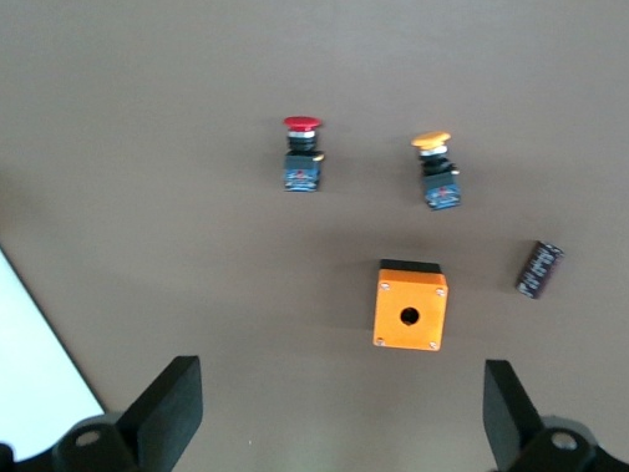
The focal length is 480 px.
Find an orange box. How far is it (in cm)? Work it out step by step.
Location: (410, 288)
Endpoints: (407, 347), (415, 262)
Span in pixels = √((415 − 407)² + (347 − 262)²) = 85 px
True span ≈ 9.6 cm
Distance = focal length × true span ÷ span in pixels = 480 × 9.6 ÷ 85 = 54.2 cm
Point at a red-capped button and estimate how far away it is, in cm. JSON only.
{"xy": [297, 122], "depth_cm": 50.6}
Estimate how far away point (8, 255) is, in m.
0.577
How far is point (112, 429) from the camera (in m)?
0.113
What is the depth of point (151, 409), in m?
0.119
